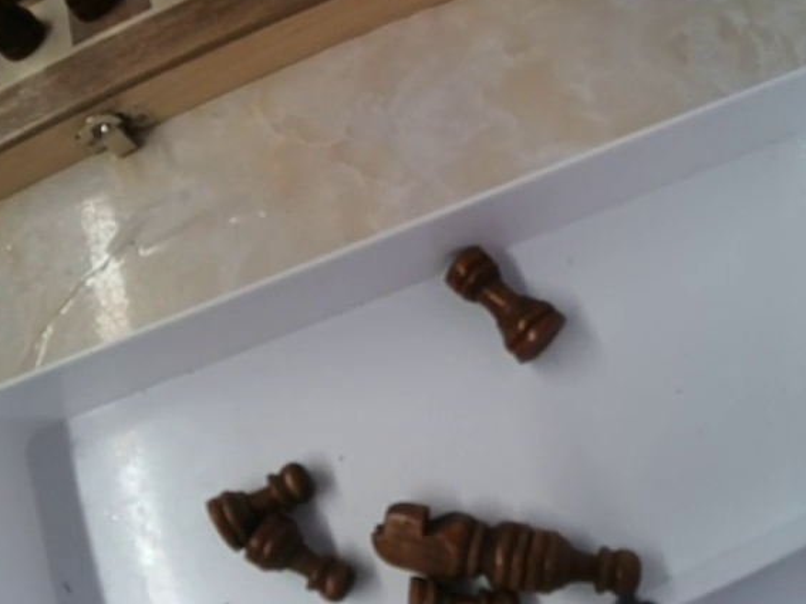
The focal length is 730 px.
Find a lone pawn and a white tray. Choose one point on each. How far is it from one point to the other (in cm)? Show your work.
Lone pawn: pixel (505, 303), depth ~ 18.6 cm
White tray: pixel (323, 283), depth ~ 18.3 cm
Difference in the image plane ~ 4.7 cm
Depth difference = 18.6 - 18.3 = 0.3 cm
Straight-line distance = sqrt(difference in the image plane**2 + depth difference**2) = sqrt(4.7**2 + 0.3**2) = 4.7 cm
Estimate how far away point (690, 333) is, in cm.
18.8
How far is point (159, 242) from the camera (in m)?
0.223
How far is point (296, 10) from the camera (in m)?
0.218
